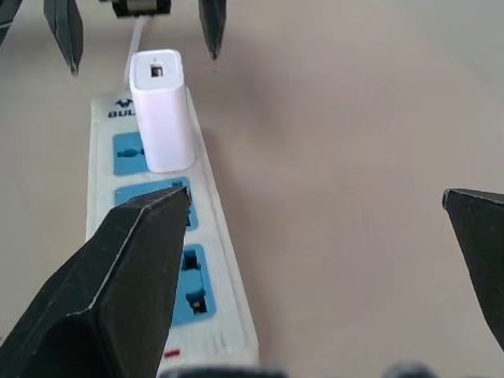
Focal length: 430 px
### how long is the charger seen at x=156, y=71
Round it. Spell it out.
six centimetres

### Can I get the width of the charger seen at x=156, y=71? Round it. Spell it out.
two centimetres

### The charger seen at x=156, y=71 is how far from the camera? Round it. Spell it out.
twenty centimetres

